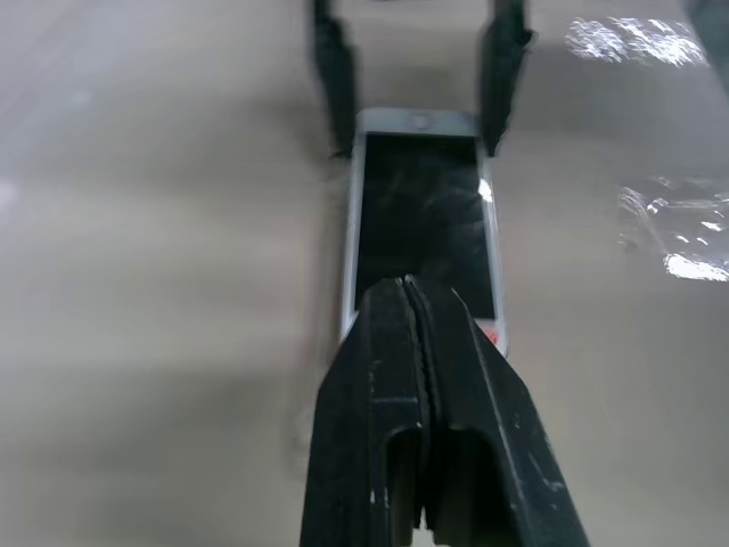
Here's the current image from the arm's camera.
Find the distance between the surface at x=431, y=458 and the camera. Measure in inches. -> 2.4 inches
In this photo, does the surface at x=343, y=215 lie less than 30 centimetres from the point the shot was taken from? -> yes
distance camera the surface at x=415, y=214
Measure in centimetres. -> 16.4 centimetres
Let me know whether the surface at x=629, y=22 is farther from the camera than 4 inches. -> yes
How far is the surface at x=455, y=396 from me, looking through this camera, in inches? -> 2.4 inches
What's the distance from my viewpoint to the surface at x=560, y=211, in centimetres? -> 17.9 centimetres
